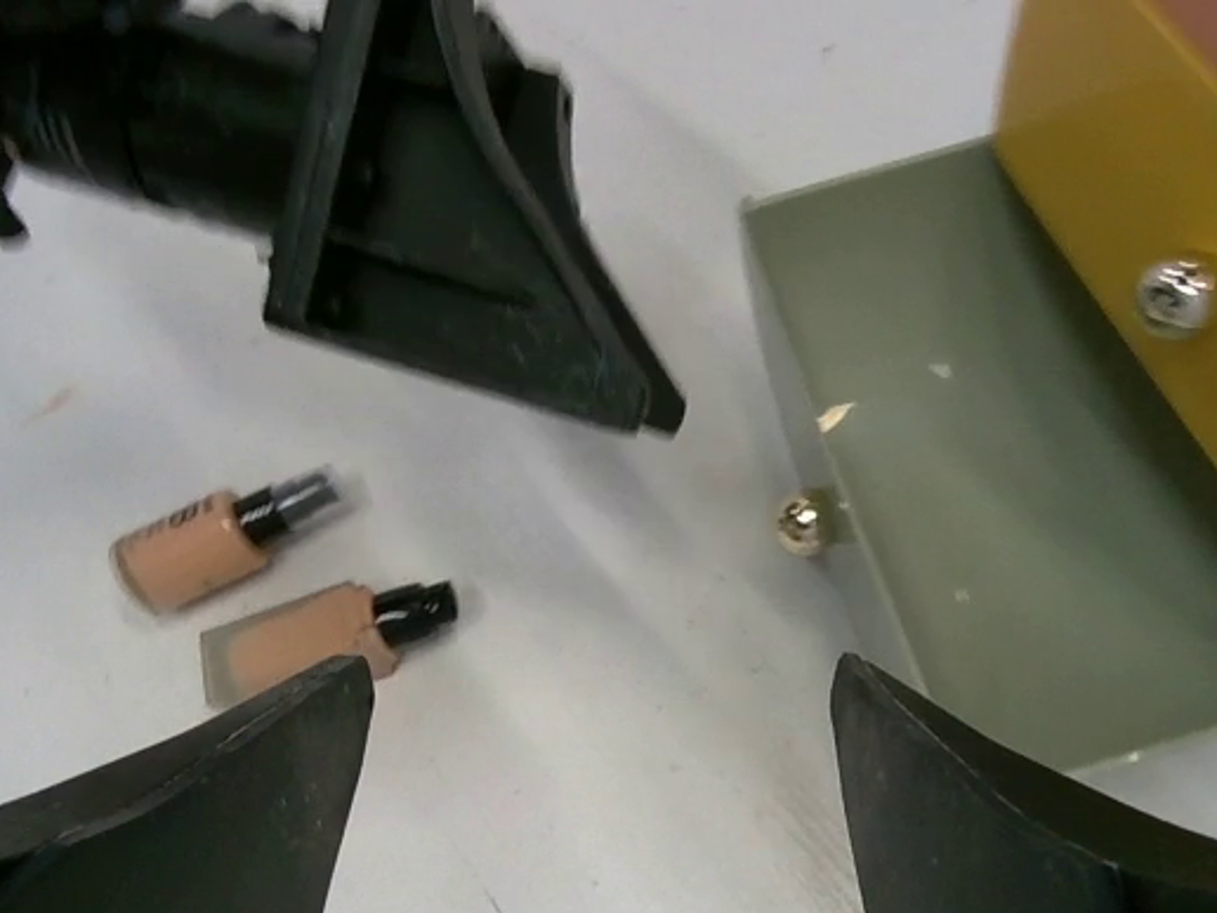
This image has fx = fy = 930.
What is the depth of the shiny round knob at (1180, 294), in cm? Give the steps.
Real size ~ 2.0 cm
Opposite edges: (1180, 258), (1180, 338)
Size in the image = 338 - 258 = 80 px
Depth = focal length * real size / size in the image = 930 * 2.0 / 80 = 23.2 cm
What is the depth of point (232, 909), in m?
0.10
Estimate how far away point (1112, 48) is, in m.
0.24
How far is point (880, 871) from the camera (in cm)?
12.3
